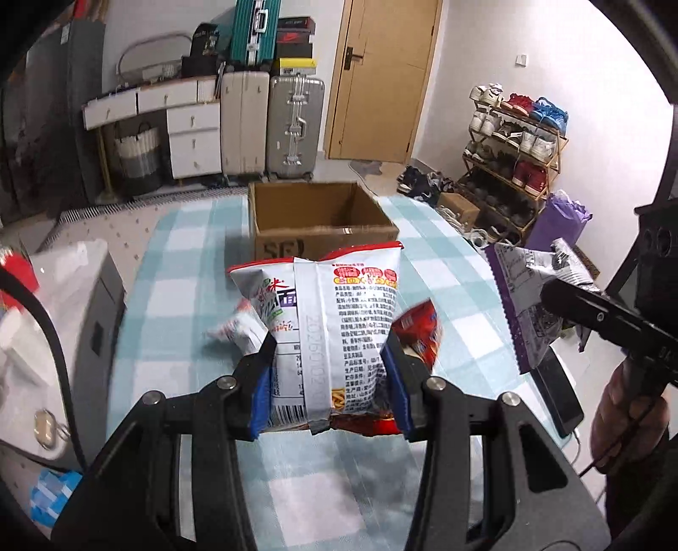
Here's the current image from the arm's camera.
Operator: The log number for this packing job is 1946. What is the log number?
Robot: The log number is 1946.
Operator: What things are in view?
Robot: In view are a black gripper holding a snack-like packet, another gripper with a purple-edged packet, a checked table, a cardboard box, suitcases, a white desk, a door and a rack of shoes.
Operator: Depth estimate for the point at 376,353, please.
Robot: 3.8 in.
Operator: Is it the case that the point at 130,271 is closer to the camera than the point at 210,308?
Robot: No.
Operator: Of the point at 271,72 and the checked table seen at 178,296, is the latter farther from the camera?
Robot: No.
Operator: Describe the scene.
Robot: A black gripper holds a printed packet above a table with a blue-green and white checked cover, where an open cardboard box and other packets sit. On the right, another gripper holds a purple-edged packet, with a person's hand next to it. Behind the table are suitcases, a white desk, a wooden door and a rack full of shoes.
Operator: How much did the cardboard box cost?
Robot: I can't tell from the photo what the cardboard box cost.
